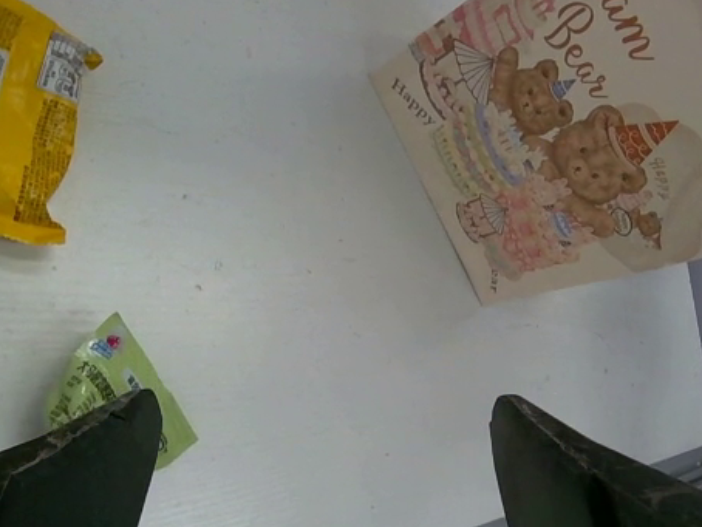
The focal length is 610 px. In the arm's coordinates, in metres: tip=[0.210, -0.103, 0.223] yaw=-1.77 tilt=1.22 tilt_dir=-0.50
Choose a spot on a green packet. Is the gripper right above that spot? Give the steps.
Green packet: at (110, 367)
Spot straight below the gripper: (84, 442)
Error right in the image ~ -0.001 m
Error up in the image ~ 0.035 m
Image right, in the arm's axes = (cos(yaw), sin(yaw)) = (cos(-1.77), sin(-1.77)) = (-0.198, -0.980)
Image up, in the arm's axes = (-sin(yaw), cos(yaw)) = (0.980, -0.198)
Move = error right * image right + error up * image up = -0.001 * (-0.198, -0.980) + 0.035 * (0.980, -0.198) = (0.034, -0.006) m
Target = tip + move = (0.210, -0.103) + (0.034, -0.006) = (0.244, -0.109) m
Length of the move = sqrt(0.034**2 + (-0.006)**2) = 0.035 m
Lined up (within 0.02 m)? 0.035 >= 0.02, so no
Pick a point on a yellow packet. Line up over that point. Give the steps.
Yellow packet: at (6, 142)
Spot straight below the gripper: (84, 442)
Error right in the image ~ -0.057 m
Error up in the image ~ 0.137 m
Image right, in the arm's axes = (cos(yaw), sin(yaw)) = (cos(-1.77), sin(-1.77)) = (-0.198, -0.980)
Image up, in the arm's axes = (-sin(yaw), cos(yaw)) = (0.980, -0.198)
Move = error right * image right + error up * image up = -0.057 * (-0.198, -0.980) + 0.137 * (0.980, -0.198) = (0.146, 0.029) m
Target = tip + move = (0.210, -0.103) + (0.146, 0.029) = (0.356, -0.074) m
Length of the move = sqrt(0.146**2 + 0.029**2) = 0.149 m
Lined up before moving (within 0.02 m)? 0.149 >= 0.02, so no
